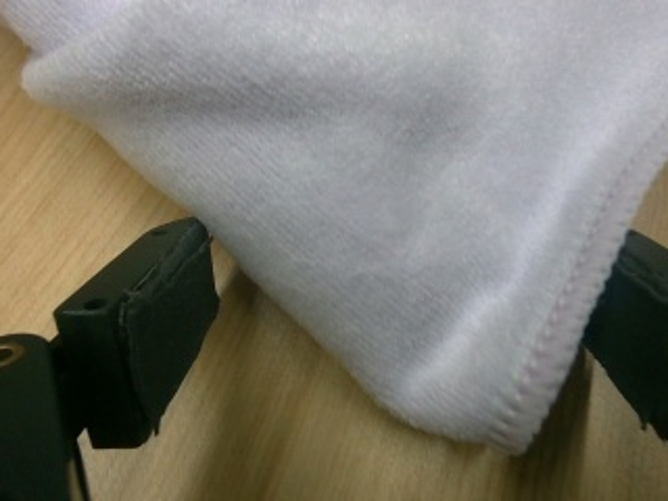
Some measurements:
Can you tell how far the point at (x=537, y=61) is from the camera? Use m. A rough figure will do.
0.10 meters
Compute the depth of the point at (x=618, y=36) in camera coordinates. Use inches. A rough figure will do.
4 inches
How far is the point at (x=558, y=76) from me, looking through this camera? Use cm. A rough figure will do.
10 centimeters
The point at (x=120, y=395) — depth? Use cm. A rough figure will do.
6 centimeters
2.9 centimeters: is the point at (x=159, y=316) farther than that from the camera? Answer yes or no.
yes
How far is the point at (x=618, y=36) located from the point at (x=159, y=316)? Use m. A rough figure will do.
0.11 meters
